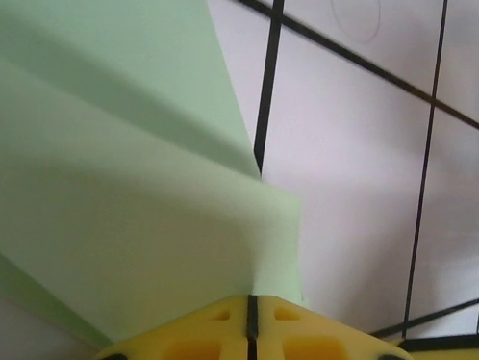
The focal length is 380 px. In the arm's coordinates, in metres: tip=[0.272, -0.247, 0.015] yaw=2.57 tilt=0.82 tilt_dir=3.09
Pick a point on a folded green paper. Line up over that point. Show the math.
Folded green paper: at (114, 182)
Spot straight below the gripper: (231, 302)
Offset right in the image ≈ -0.030 m
Offset up in the image ≈ 0.034 m
Image right, in the arm's axes = (cos(yaw), sin(yaw)) = (cos(2.57), sin(2.57)) = (-0.841, 0.541)
Image up, in the arm's axes = (-sin(yaw), cos(yaw)) = (-0.541, -0.841)
Move = offset right · image right + offset up · image up = -0.030 · (-0.841, 0.541) + 0.034 · (-0.541, -0.841) = (0.007, -0.045) m
New position = tip + move = (0.272, -0.247) + (0.007, -0.045) = (0.279, -0.292) m
Length of the move = √(0.007² + (-0.045)²) = 0.046 m
Lined up to begin with (within 0.02 m)? 0.046 ≥ 0.02, so no
